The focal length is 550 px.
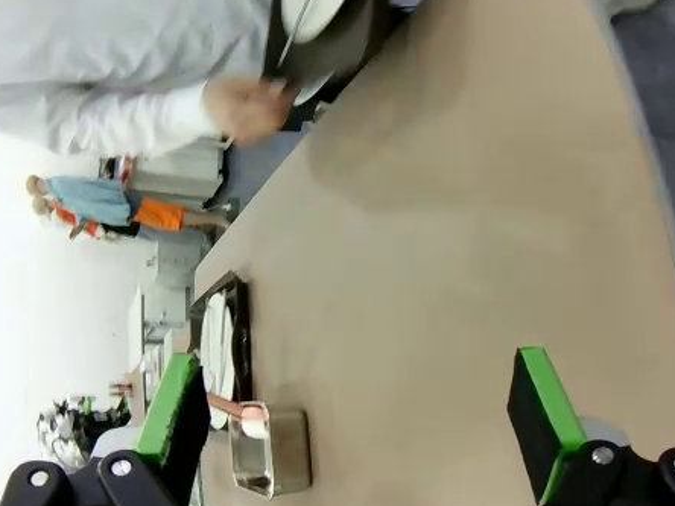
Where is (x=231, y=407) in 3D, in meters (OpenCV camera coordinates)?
(-0.143, 0.209, 0.714)

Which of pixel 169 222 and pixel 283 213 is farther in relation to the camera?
pixel 169 222

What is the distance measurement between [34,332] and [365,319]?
4.308 metres

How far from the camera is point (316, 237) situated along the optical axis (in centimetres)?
68.4

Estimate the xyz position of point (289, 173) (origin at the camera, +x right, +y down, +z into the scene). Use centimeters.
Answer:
(-6.9, -11.3, 78.6)

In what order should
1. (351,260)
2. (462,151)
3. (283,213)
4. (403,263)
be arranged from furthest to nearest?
(283,213) > (351,260) > (403,263) > (462,151)

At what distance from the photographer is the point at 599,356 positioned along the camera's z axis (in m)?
0.302

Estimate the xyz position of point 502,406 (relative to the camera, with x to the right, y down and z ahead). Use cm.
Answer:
(11.8, 11.2, 37.6)

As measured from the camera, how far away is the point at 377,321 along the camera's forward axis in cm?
54.0

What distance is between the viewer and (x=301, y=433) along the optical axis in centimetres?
67.1

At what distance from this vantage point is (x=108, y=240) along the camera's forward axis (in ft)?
14.906

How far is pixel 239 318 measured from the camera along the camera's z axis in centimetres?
91.7

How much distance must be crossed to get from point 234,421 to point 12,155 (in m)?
4.438

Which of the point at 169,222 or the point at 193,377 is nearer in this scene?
the point at 193,377

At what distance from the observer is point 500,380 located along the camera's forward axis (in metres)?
0.379

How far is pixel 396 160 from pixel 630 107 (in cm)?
26.5

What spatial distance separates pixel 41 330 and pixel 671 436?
15.231ft

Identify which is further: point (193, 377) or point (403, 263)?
point (403, 263)

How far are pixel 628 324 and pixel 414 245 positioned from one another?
0.770 feet

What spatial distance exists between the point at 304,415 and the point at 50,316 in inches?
163.68

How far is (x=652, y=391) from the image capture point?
265mm

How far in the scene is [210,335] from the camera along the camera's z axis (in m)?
1.089

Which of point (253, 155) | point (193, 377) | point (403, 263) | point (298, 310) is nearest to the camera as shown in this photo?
point (193, 377)
